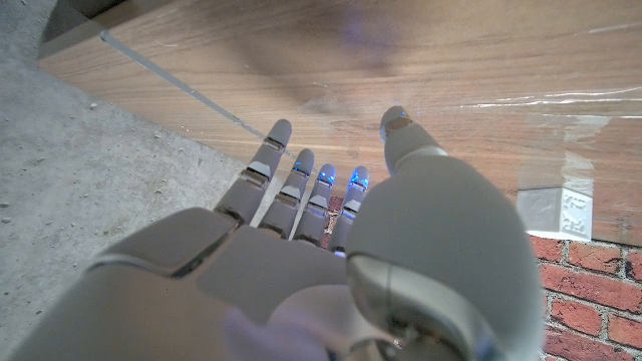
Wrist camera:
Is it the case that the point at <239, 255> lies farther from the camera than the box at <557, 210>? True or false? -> false
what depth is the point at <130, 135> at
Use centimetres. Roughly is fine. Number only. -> 37
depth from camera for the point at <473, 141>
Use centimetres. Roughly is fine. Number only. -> 21
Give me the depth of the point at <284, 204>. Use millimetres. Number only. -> 125
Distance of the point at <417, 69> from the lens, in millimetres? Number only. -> 139
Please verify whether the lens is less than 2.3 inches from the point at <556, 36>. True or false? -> false
